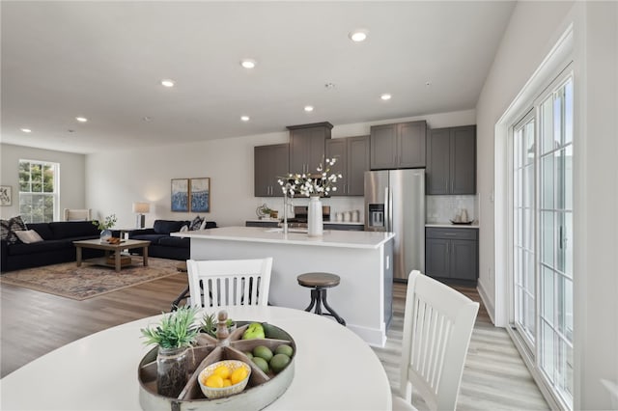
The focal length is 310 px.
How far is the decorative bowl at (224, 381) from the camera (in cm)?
75.6
